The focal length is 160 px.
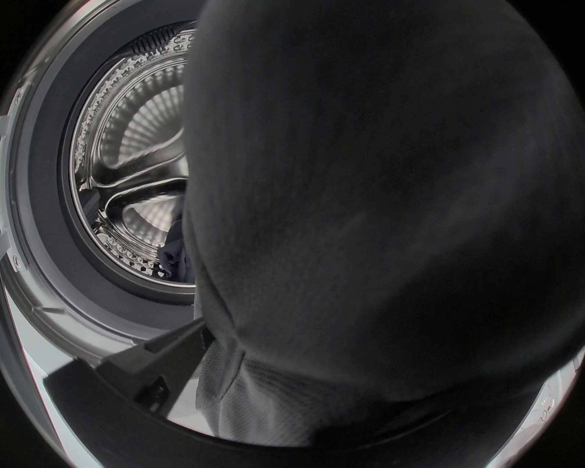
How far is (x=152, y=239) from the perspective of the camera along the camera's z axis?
0.31 metres

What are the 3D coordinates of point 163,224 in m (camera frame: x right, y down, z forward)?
(-0.303, -0.022, 0.310)

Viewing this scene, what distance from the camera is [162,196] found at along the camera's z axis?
280mm

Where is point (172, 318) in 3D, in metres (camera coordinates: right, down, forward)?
(-0.117, 0.083, 0.120)

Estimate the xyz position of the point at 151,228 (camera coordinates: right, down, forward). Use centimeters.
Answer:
(-33.0, -1.3, 29.5)

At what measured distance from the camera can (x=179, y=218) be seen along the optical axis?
327mm

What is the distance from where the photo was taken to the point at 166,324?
0.11 meters

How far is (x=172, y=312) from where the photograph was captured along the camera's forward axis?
129 mm

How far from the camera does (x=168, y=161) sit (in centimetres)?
25.0

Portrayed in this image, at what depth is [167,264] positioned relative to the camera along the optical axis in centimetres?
27.2

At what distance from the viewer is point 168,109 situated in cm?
21.4

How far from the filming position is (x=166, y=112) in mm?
213
